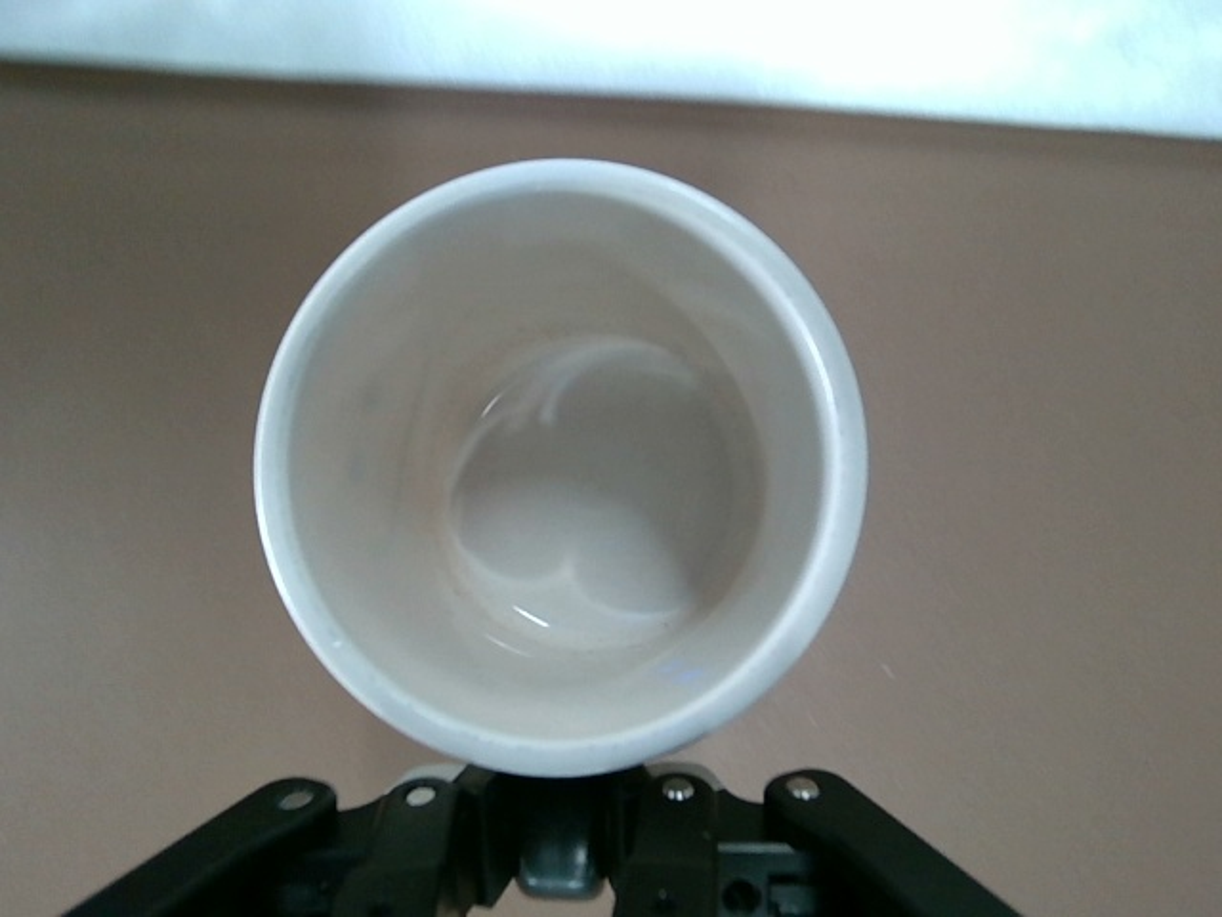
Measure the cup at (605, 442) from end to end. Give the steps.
Real span ≈ 10.1 cm
Edge pixels: (287, 603), (835, 328)
Apparent span = √((835 − 287)² + (603 − 328)²) = 613 px
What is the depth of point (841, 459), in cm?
11.3
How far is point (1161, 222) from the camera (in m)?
0.21
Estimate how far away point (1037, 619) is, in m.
0.21
